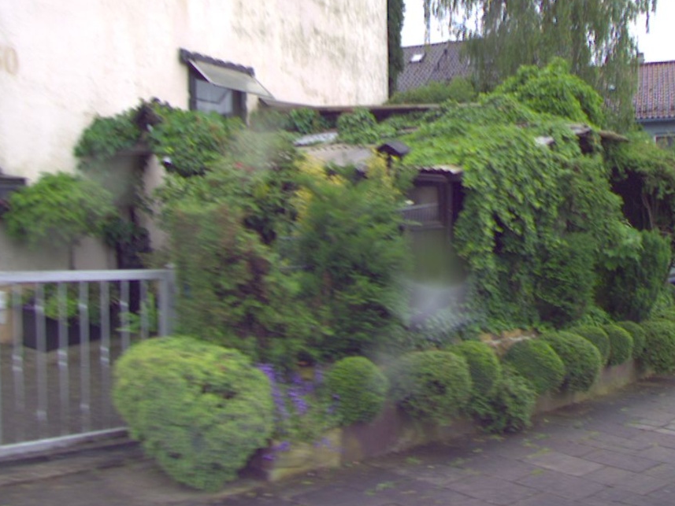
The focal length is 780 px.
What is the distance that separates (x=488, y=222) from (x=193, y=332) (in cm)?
287

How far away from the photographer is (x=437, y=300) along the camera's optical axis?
6.31 metres

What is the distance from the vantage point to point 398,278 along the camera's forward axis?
5.31 meters

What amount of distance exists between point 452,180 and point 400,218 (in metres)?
0.76

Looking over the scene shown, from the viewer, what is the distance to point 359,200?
5.18 meters

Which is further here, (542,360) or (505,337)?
(505,337)

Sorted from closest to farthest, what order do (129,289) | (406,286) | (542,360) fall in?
1. (129,289)
2. (406,286)
3. (542,360)

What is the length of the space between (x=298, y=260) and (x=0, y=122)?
3483 mm

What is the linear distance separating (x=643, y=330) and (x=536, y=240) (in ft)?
5.41

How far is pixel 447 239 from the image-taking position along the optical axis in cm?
653

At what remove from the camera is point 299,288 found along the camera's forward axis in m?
5.23

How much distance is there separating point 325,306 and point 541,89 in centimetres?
642

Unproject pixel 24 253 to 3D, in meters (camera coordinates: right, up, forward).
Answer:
(-3.02, 0.00, 7.48)

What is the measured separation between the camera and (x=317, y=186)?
5599mm

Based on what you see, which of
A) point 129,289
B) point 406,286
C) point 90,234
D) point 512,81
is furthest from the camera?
point 512,81

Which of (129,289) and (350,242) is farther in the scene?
(350,242)

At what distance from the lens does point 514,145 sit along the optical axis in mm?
6855

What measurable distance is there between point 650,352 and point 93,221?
572 cm

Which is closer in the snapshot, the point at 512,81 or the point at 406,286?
the point at 406,286

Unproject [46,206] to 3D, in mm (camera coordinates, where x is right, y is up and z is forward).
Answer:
(-2603, 397, 6919)

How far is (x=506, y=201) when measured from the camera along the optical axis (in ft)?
23.5

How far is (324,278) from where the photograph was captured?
532 centimetres

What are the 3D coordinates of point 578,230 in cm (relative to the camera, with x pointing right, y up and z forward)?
(235, 21, 768)
